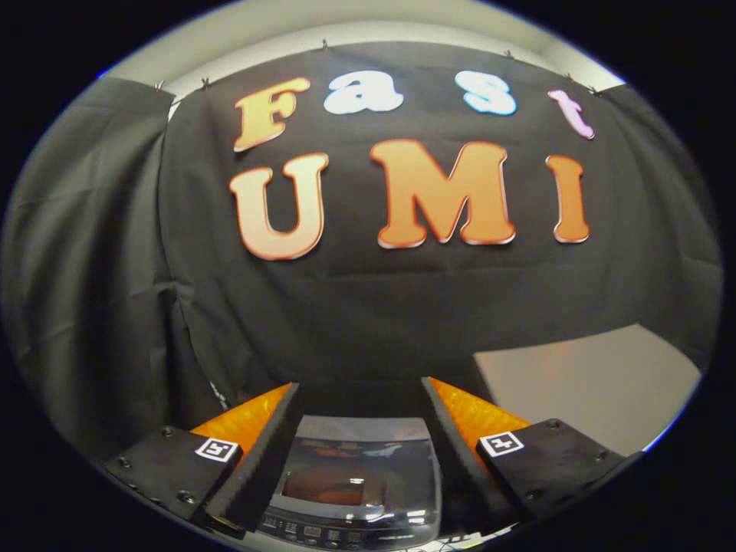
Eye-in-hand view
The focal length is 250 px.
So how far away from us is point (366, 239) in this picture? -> Looks like 64.6 cm.
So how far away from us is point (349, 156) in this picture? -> Looks like 60.0 cm.
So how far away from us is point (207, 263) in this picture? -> Looks like 71.1 cm.
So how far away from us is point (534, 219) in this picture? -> Looks like 58.0 cm.
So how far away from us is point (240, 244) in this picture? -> Looks like 70.2 cm.
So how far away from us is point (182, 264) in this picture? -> Looks like 66.1 cm.
